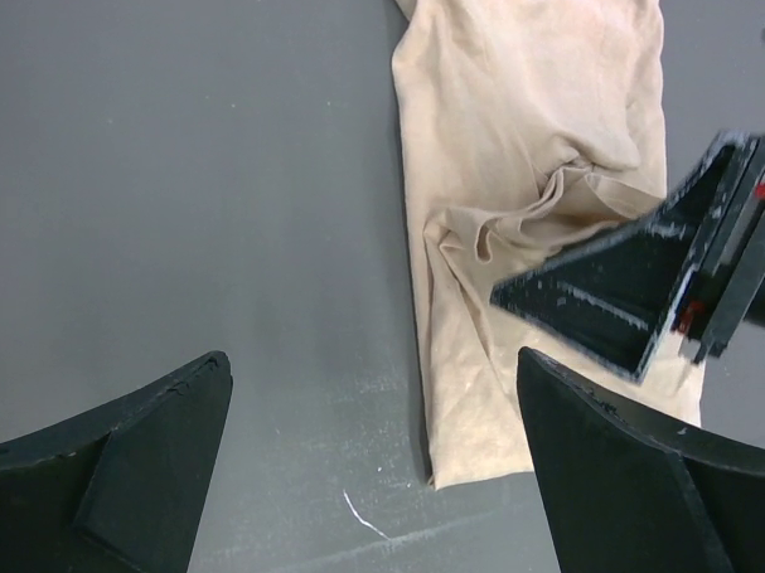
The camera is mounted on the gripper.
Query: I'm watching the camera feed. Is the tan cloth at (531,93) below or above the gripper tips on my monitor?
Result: above
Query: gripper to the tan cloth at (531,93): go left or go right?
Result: right
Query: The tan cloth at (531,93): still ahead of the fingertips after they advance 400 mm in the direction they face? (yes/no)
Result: no
